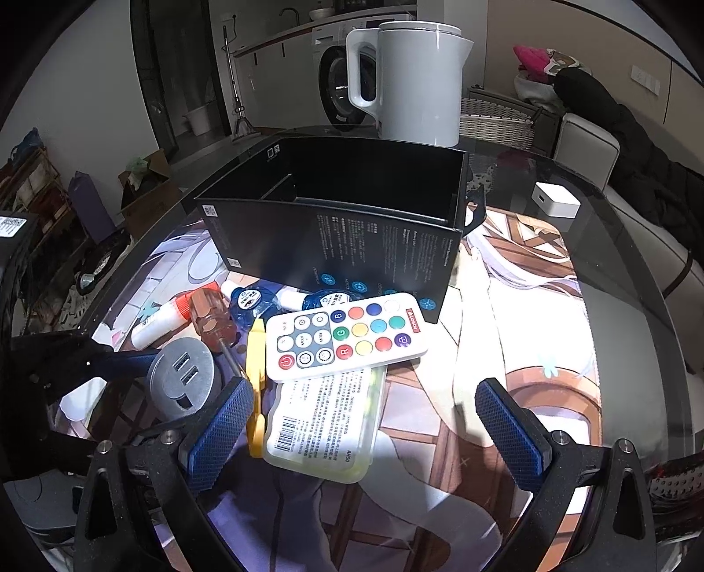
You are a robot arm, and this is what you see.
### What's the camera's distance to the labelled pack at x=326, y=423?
4.6 inches

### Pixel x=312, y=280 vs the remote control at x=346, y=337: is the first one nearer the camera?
nope

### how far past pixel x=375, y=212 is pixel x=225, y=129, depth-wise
62.2 inches

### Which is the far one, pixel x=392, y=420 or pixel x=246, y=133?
pixel x=246, y=133

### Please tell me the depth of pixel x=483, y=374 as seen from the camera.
5.7 inches

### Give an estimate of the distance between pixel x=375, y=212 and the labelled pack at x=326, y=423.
7.5 inches

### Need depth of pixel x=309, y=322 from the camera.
5.7 inches

